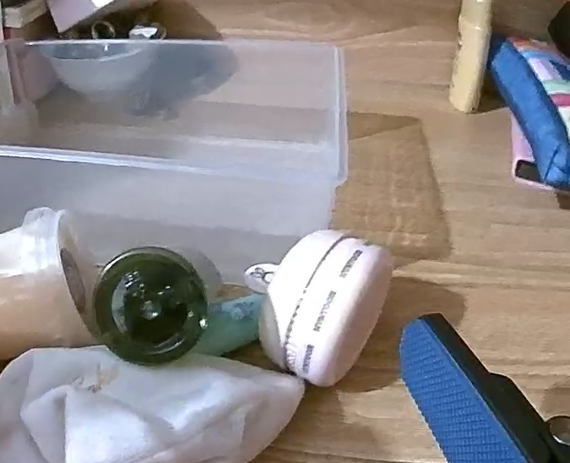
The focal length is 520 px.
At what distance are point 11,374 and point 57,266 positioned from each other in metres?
0.046

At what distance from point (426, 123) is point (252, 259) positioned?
0.223 metres

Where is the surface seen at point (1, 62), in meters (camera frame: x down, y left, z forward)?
(-0.125, 0.209, 0.332)

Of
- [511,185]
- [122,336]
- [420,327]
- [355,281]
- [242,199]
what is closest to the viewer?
[420,327]

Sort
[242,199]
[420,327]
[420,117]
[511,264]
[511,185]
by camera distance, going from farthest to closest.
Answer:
1. [420,117]
2. [511,185]
3. [511,264]
4. [242,199]
5. [420,327]

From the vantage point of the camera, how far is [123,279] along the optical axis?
0.552 ft

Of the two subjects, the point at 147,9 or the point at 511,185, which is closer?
the point at 511,185

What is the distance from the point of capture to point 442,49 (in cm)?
43.8

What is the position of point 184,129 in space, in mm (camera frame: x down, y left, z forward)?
(-77, 76, 385)

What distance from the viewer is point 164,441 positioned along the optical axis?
14.0 cm

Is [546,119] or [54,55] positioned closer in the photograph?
[546,119]

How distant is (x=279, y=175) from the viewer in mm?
218

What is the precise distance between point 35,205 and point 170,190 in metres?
0.079

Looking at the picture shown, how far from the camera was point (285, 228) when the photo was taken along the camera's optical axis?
0.239 m

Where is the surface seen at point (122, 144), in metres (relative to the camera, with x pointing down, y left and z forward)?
(-0.064, 0.120, 0.367)

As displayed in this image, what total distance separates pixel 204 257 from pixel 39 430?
0.134 metres

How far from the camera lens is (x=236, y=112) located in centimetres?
37.4

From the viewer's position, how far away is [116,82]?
14.57 inches

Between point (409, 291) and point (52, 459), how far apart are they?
189 millimetres

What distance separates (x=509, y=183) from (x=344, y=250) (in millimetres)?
205

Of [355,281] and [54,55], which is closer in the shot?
[355,281]

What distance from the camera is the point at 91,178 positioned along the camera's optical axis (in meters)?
0.232

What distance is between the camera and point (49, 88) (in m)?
0.373
